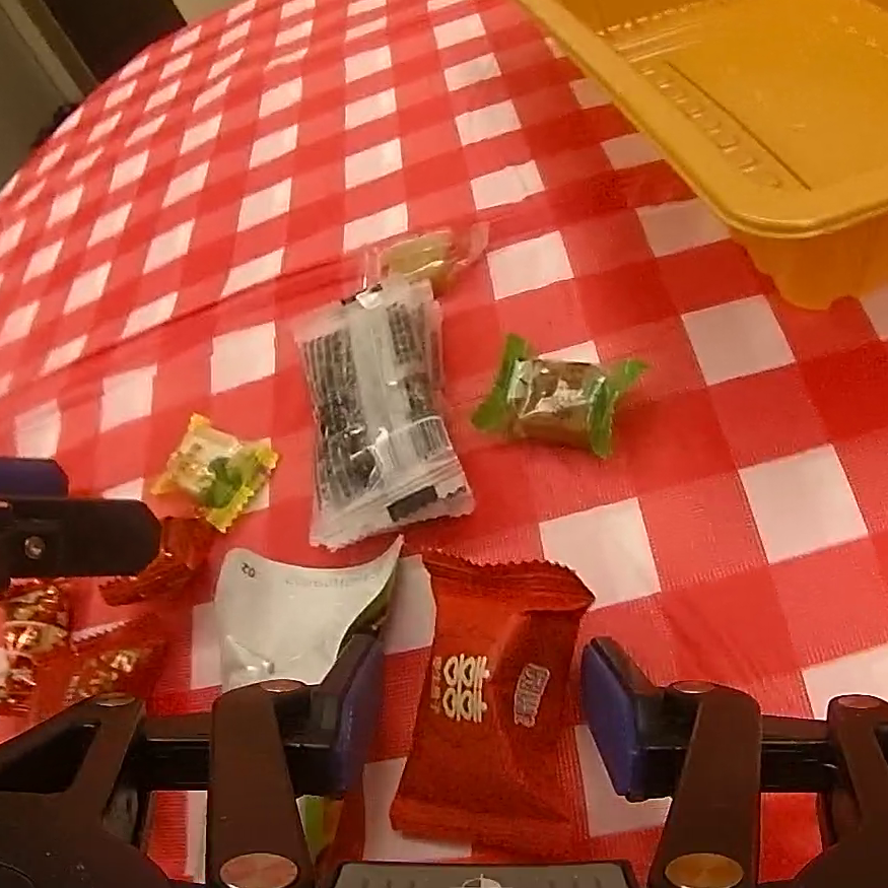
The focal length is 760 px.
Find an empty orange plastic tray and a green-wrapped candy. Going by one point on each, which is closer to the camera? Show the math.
Empty orange plastic tray: at (787, 237), depth ≈ 14.5 cm
Green-wrapped candy: at (558, 400), depth ≈ 20.6 cm
Depths: 14.5 < 20.6
Closer: empty orange plastic tray
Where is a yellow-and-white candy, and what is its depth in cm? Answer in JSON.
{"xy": [212, 474], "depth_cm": 23.4}
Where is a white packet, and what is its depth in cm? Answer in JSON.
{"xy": [289, 606], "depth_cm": 20.3}
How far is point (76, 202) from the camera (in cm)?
42.2
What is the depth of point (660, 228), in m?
0.25
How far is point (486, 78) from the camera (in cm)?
33.8
